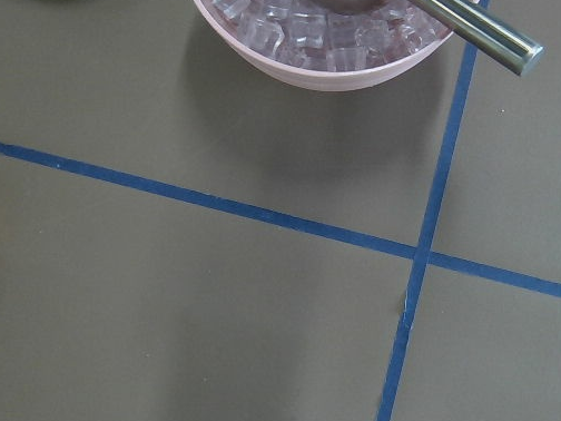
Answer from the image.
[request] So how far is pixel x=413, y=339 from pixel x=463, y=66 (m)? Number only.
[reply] 0.219
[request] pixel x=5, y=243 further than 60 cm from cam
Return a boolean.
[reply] False
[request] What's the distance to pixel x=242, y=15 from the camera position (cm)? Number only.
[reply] 36.2
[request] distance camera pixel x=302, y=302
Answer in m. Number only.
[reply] 0.390
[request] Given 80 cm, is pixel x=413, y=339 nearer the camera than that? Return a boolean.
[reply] True
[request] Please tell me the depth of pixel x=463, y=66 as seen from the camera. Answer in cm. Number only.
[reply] 40.7
